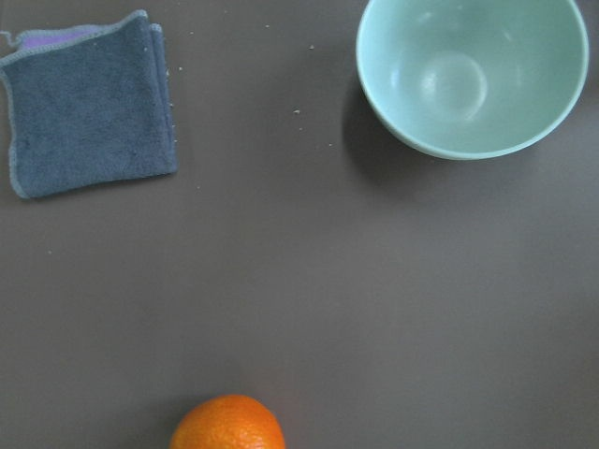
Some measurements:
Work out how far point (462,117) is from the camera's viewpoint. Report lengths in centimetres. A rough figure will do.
31 centimetres.
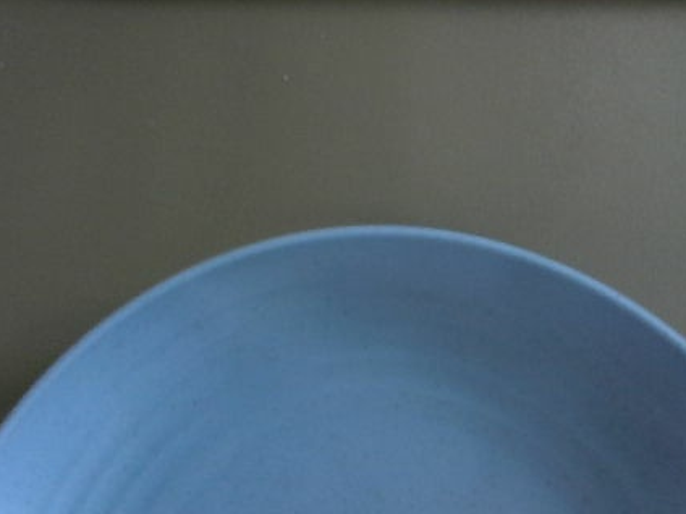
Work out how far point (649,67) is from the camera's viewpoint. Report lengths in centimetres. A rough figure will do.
26 centimetres.
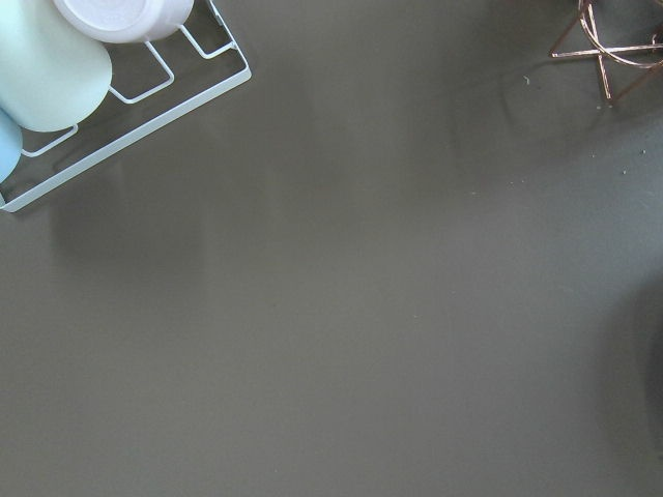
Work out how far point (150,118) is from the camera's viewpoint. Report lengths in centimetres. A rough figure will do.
39 centimetres.
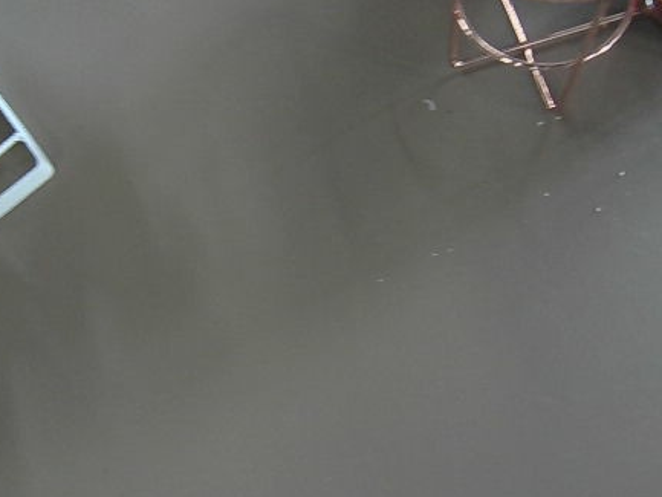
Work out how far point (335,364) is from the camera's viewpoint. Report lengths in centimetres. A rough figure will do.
37 centimetres.
